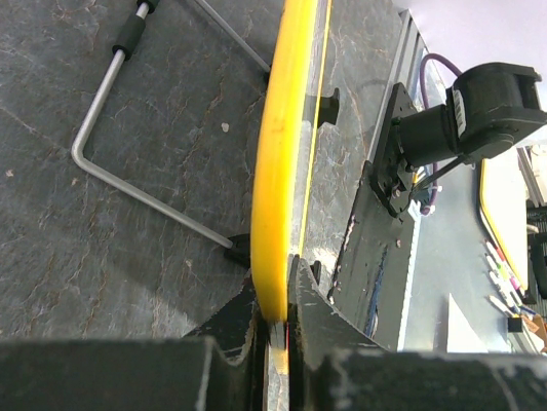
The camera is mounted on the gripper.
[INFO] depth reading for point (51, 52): 19.5 cm
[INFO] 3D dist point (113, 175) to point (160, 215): 3.3 cm
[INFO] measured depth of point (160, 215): 22.1 cm
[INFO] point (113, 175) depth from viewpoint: 20.5 cm
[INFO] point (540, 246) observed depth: 247.1 cm
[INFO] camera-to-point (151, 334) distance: 20.1 cm
